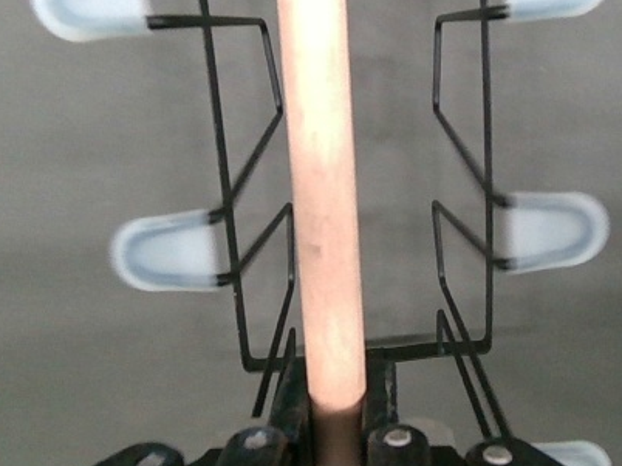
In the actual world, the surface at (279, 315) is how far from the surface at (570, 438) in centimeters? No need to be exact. 21 centimeters
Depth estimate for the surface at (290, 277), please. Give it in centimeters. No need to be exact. 36 centimeters
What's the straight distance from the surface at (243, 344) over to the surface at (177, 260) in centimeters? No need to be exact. 21 centimeters
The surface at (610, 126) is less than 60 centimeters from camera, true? yes
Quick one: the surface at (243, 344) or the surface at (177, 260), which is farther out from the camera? the surface at (243, 344)
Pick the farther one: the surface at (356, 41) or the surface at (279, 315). the surface at (279, 315)
